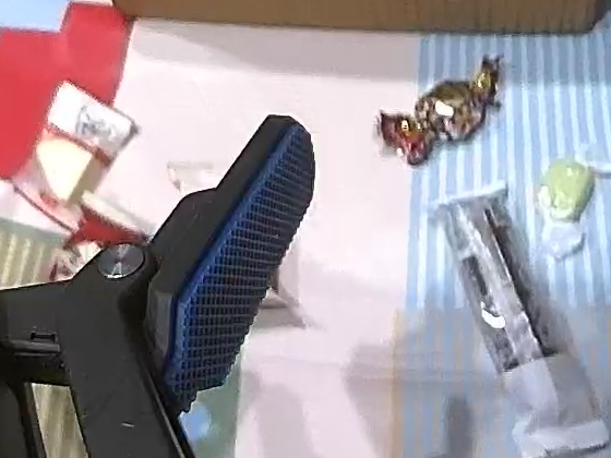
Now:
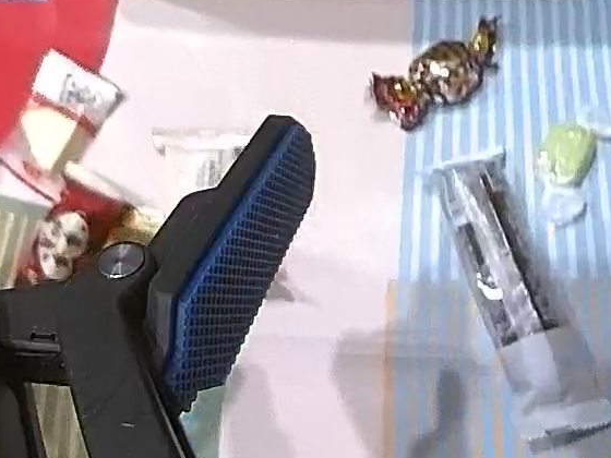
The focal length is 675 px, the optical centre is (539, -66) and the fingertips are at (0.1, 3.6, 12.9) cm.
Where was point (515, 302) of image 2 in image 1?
[516, 329]
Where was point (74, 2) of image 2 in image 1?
[87, 35]
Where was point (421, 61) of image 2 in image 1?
[427, 100]
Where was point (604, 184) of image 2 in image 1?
[602, 218]
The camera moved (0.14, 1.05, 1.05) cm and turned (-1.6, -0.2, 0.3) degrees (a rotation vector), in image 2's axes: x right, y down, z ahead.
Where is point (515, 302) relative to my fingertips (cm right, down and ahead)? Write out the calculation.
Same point in image 1: (516, 329)
Lens distortion: too large to triangulate
Depth ≈ 18.9 cm
Right of the camera ≈ -0.8 cm
Down from the camera ≈ 11.5 cm
From the fingertips = (right, down, depth) - fingertips = (-0.8, 11.5, 18.9) - (0.1, 3.6, 12.9) = (-0.9, 7.9, 6.0) cm
Is that point where the fingertips would close? no
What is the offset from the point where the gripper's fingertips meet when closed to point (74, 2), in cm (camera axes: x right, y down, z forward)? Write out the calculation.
Same point in image 1: (87, 35)
Lens distortion: too large to triangulate
Depth ≈ 27.0 cm
Right of the camera ≈ -22.6 cm
Down from the camera ≈ 3.3 cm
From the fingertips = (right, down, depth) - fingertips = (-22.6, 3.3, 27.0) - (0.1, 3.6, 12.9) = (-22.7, -0.3, 14.1) cm
Is that point where the fingertips would close? no
